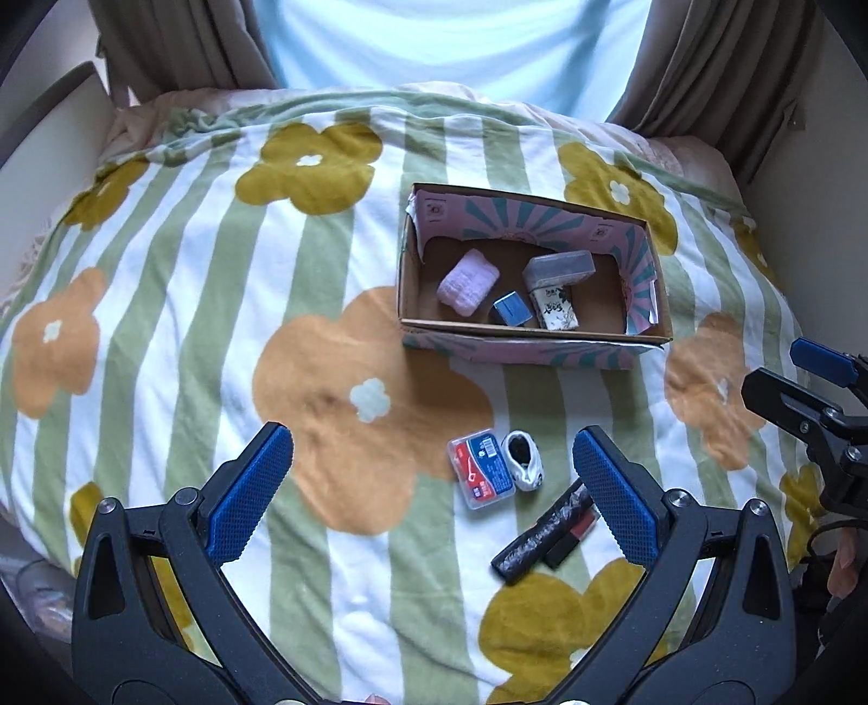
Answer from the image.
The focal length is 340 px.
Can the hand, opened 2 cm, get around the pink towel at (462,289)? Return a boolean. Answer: False
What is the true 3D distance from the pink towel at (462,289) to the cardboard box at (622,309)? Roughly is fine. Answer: 24 cm
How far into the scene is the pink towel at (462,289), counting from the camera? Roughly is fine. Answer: 40 cm
